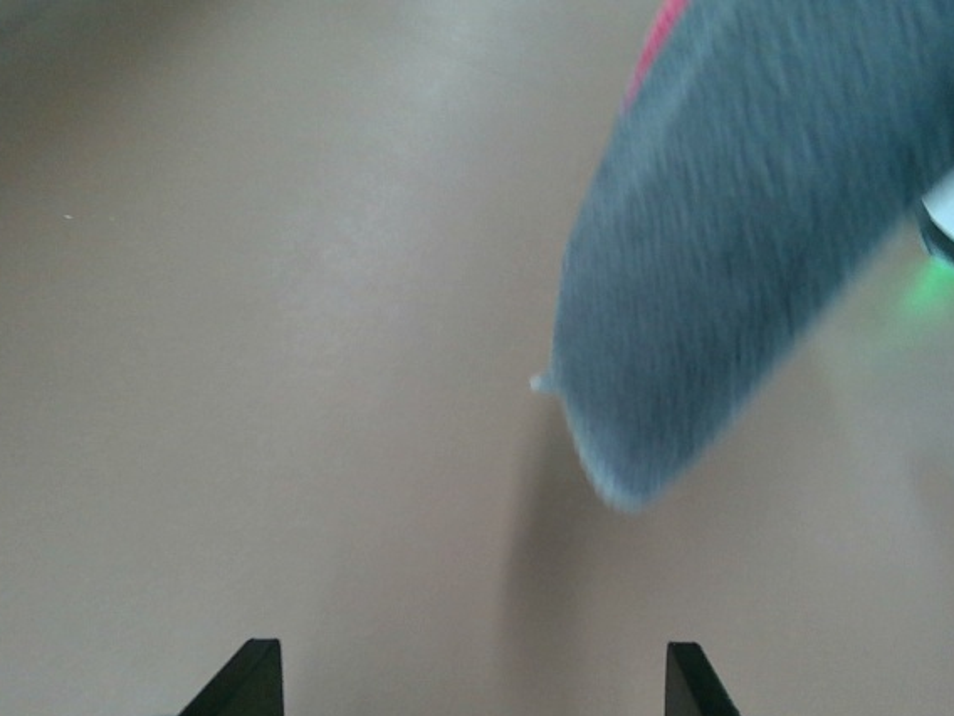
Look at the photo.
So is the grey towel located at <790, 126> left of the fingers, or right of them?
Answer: right
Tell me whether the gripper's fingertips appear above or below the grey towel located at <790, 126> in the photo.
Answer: below
